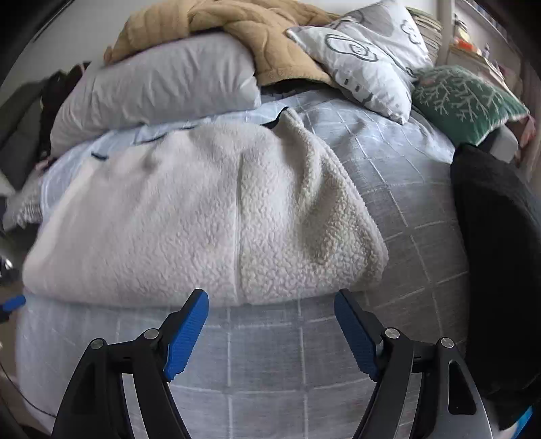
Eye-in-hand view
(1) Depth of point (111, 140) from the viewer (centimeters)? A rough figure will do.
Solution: 39 centimeters
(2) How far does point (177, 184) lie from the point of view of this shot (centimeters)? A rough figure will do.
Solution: 24 centimeters
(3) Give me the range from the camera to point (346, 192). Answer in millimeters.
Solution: 199 millimeters
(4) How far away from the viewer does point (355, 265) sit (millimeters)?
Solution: 174 millimeters
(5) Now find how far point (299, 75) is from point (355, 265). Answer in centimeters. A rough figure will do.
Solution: 40 centimeters
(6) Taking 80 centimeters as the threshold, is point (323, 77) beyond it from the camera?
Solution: No
